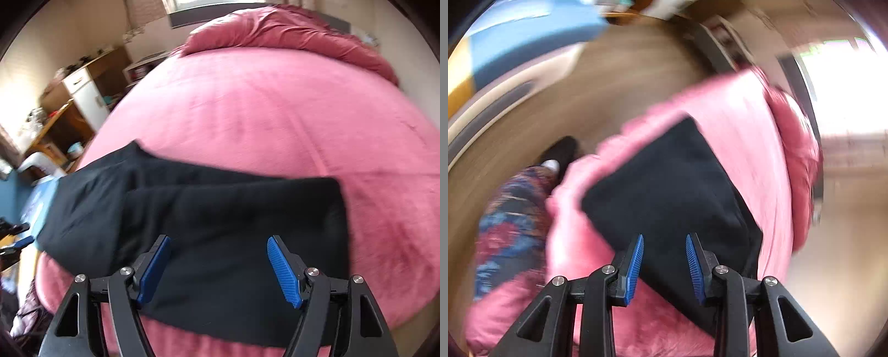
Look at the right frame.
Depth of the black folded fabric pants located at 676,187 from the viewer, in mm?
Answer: Approximately 201mm.
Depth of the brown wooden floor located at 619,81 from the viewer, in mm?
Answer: Approximately 656mm.
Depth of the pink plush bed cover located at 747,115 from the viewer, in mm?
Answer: Approximately 466mm.
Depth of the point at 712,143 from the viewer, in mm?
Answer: Approximately 310mm.
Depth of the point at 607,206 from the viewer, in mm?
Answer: Approximately 158mm.
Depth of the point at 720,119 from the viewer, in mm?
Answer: Approximately 340mm.
